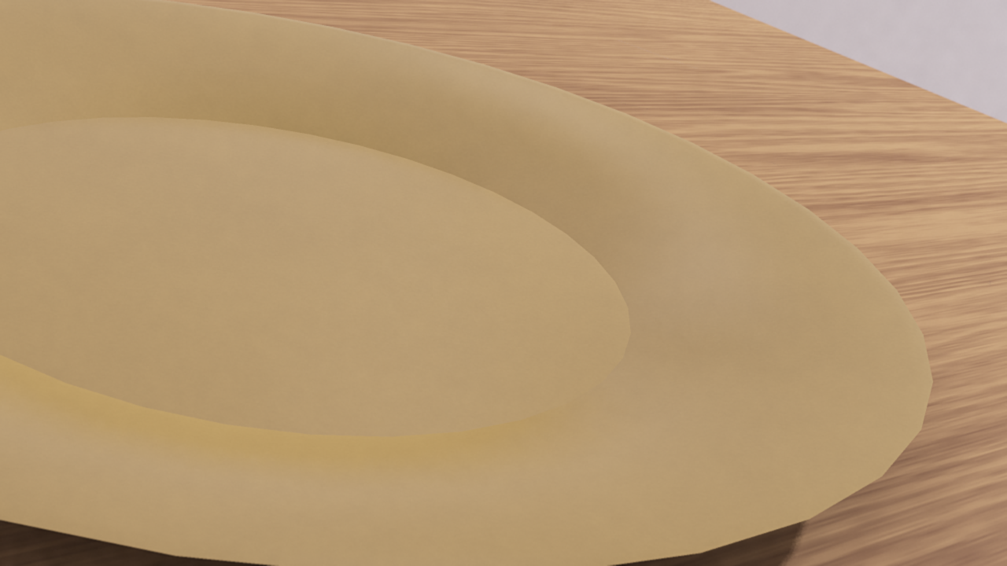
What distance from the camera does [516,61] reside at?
41.0 centimetres

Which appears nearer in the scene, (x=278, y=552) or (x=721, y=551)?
(x=278, y=552)

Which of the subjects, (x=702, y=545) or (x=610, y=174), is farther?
(x=610, y=174)

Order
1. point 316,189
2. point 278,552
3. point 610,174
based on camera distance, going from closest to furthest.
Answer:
point 278,552 → point 316,189 → point 610,174

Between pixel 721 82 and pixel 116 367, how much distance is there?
299 mm

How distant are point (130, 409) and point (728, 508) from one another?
0.250 feet

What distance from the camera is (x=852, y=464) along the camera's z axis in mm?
177

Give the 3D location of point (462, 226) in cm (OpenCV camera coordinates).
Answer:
(-0.8, -1.1, 26.1)

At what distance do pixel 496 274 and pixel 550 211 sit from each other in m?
0.038

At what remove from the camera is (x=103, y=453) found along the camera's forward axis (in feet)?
0.491

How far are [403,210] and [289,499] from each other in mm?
121

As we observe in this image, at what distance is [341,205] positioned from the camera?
0.257 m

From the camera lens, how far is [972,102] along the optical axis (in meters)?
3.084

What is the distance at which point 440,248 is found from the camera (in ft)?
0.815

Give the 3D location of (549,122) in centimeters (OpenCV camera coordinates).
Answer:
(1.0, -3.7, 30.7)

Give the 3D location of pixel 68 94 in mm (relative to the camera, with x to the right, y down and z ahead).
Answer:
(-88, -38, 273)

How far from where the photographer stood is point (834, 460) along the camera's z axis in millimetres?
178

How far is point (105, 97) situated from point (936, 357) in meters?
0.175

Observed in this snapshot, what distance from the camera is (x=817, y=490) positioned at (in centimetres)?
16.8

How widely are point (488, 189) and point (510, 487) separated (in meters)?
0.130

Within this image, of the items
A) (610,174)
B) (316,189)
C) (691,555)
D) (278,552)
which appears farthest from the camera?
(610,174)

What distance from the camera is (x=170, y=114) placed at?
0.282 metres
